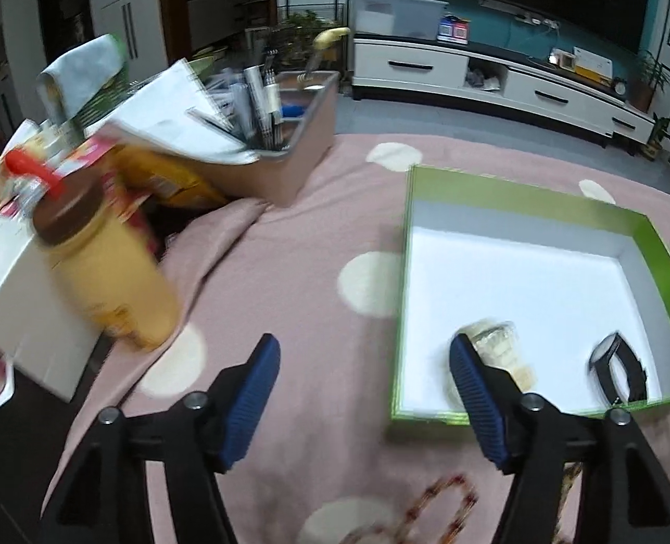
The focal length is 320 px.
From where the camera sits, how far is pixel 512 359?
0.513 ft

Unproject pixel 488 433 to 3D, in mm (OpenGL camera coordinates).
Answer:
(40, -45, -72)

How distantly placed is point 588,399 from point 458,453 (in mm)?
120

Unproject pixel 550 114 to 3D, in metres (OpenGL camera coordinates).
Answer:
(1.233, 0.910, -1.378)

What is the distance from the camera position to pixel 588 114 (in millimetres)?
1283

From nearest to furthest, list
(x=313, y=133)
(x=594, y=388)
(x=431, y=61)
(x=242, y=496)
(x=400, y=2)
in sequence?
(x=242, y=496), (x=594, y=388), (x=313, y=133), (x=400, y=2), (x=431, y=61)

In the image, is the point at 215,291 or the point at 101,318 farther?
the point at 215,291

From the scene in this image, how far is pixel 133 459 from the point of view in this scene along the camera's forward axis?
0.207ft

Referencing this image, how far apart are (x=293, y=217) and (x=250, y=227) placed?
46 millimetres

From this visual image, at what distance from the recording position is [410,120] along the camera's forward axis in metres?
1.459

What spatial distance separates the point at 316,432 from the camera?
0.192 metres

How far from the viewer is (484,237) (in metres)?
0.294

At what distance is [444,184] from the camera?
0.260m

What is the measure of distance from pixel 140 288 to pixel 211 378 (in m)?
0.083

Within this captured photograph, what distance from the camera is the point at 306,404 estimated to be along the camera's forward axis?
0.205 m

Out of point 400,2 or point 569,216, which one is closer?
point 569,216

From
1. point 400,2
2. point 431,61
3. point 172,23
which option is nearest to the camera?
point 400,2

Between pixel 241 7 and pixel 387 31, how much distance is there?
2.483 metres

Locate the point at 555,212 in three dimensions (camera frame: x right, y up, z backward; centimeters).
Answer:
(21.0, 5.6, -25.0)

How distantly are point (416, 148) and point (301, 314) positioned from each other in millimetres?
286

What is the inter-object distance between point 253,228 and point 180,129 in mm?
124

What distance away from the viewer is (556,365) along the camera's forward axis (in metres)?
0.205
